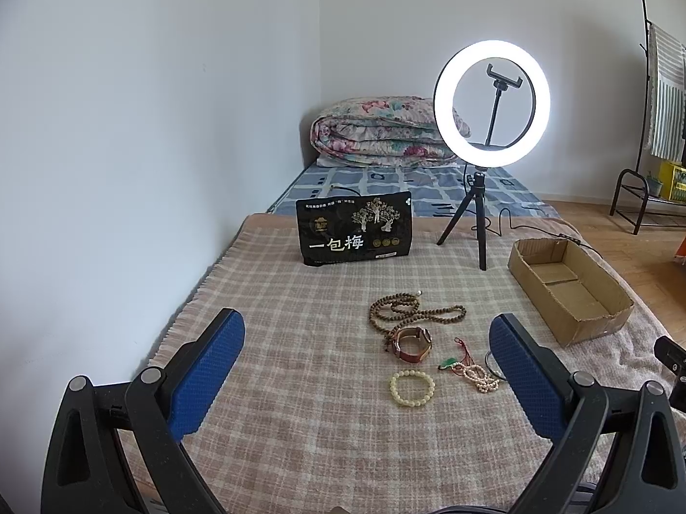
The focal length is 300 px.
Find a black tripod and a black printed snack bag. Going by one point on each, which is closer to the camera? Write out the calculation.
Black tripod: at (501, 82), depth ≈ 47.0 cm
Black printed snack bag: at (356, 227), depth ≈ 61.4 cm
Depths: 47.0 < 61.4
Closer: black tripod
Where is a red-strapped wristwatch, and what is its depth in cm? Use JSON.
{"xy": [420, 334], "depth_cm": 43.1}
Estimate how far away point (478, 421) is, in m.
0.296
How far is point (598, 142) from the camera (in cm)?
166.7
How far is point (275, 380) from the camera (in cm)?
36.3
